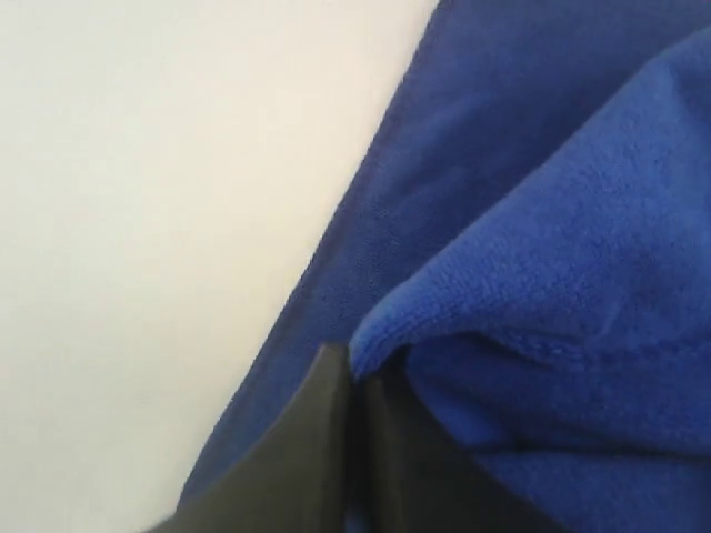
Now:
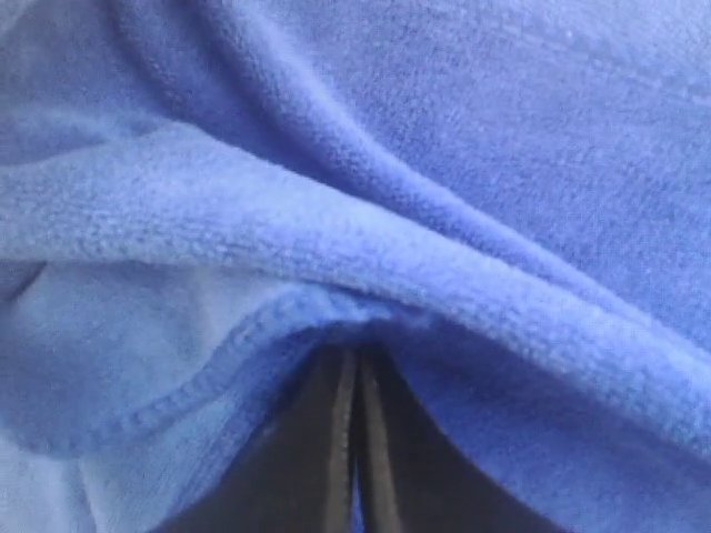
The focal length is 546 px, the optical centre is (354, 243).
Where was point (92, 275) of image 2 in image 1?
out of view
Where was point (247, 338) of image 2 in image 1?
out of view
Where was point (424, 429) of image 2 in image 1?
on the gripper
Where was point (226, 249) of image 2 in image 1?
out of view
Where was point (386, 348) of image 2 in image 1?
moved
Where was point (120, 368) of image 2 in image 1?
out of view
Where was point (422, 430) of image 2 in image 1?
on the gripper
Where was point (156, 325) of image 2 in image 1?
out of view
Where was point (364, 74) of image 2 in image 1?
out of view
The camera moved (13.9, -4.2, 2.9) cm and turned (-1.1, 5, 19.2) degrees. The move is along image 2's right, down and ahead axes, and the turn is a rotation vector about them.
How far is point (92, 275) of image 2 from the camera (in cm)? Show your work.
Match in image 1: out of view, so can't triangulate
Estimated depth ≈ 11.7 cm
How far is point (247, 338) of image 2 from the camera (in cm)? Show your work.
Match in image 1: out of view, so can't triangulate
Estimated depth ≈ 10.6 cm
